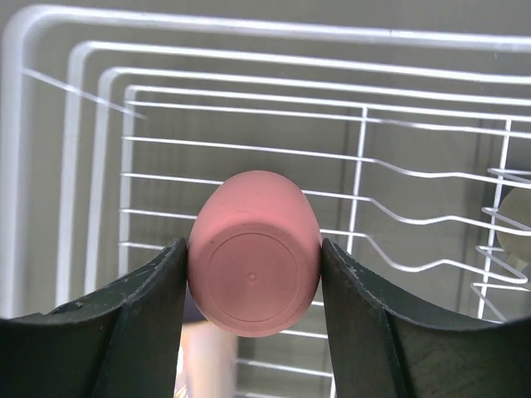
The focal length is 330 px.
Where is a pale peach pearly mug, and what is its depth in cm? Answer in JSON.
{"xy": [255, 248], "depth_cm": 12.7}
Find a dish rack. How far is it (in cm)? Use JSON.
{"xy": [244, 83], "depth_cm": 28.1}
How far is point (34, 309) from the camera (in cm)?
30.7
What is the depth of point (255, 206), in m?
0.131
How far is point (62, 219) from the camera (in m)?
0.300
